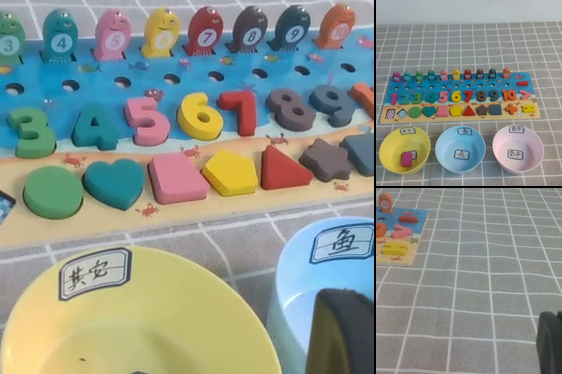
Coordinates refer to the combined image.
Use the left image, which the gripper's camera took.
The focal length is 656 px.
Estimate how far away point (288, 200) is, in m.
0.416
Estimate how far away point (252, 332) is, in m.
0.299
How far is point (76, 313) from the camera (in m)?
0.321
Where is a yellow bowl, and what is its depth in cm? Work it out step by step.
Location: (29, 335)
Endpoints: (0, 349), (274, 349)
Size in pixels = 274 − 0 = 274 px
Real size ≈ 11.9 cm
Depth = focal length × real size / size in pixels = 656 × 11.9 / 274 = 28.5 cm
